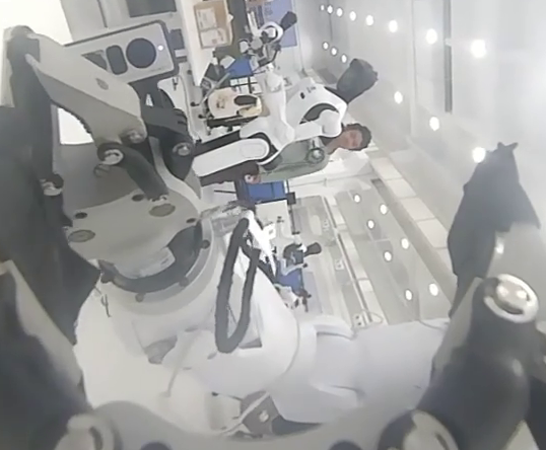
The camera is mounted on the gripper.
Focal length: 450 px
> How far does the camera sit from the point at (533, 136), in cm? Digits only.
476.6
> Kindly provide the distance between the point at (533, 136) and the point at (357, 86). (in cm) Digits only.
326.9
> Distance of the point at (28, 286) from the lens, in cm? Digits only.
8.8
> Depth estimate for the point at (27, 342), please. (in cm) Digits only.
7.9
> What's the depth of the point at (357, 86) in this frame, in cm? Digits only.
244.0
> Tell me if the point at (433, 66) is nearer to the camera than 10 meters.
Yep.
